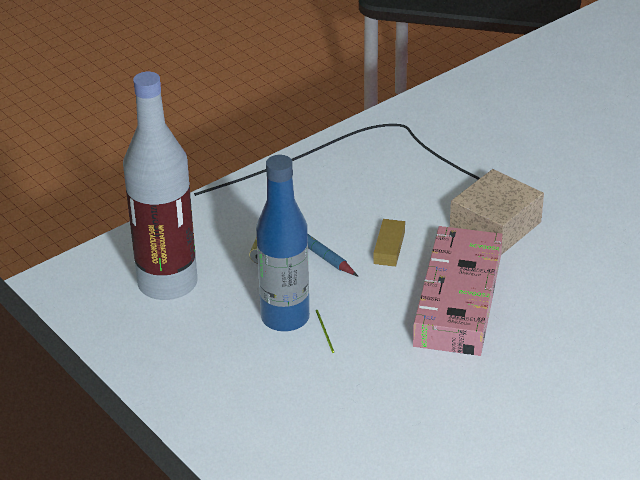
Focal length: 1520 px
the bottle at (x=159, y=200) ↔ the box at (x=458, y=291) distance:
0.4 meters.
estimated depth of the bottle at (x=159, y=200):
1.8 meters.
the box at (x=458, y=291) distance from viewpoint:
1.8 meters.
